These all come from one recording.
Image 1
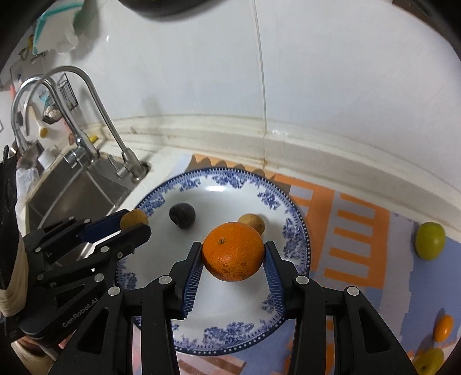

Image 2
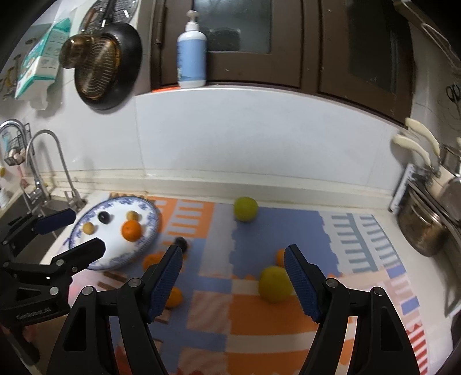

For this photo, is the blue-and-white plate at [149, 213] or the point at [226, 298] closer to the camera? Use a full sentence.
In the depth comparison of the blue-and-white plate at [149, 213] and the point at [226, 298], the closer one is the point at [226, 298].
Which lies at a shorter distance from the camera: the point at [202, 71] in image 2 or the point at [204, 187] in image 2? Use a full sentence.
In the comparison between the point at [202, 71] in image 2 and the point at [204, 187] in image 2, the closer to the camera is the point at [202, 71] in image 2.
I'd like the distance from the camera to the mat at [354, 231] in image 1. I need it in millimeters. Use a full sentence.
The depth of the mat at [354, 231] in image 1 is 164 millimetres.
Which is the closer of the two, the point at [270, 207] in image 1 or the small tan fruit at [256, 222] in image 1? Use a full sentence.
The point at [270, 207] in image 1 and the small tan fruit at [256, 222] in image 1 differ in depth, and the closer of them is the small tan fruit at [256, 222] in image 1.
